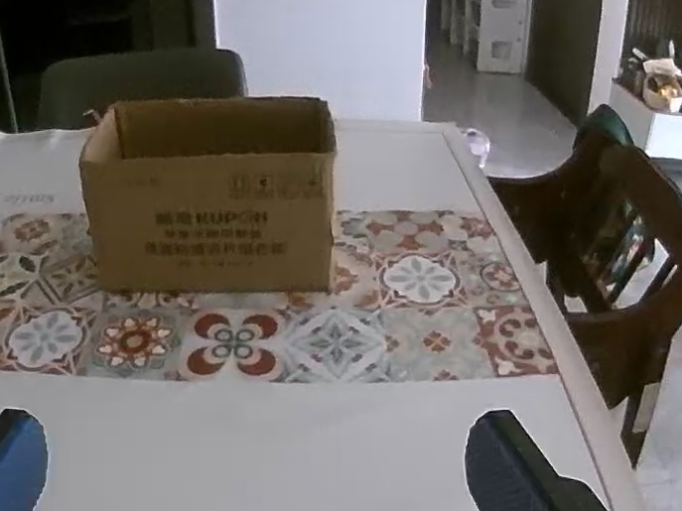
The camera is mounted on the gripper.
- If I add a logo on one half, which half makes it overlap the cardboard box at x=210, y=193, left or right?
= left
- Cutting the print down the middle and keeping only the right piece, would you still have most of the cardboard box at x=210, y=193?
= no
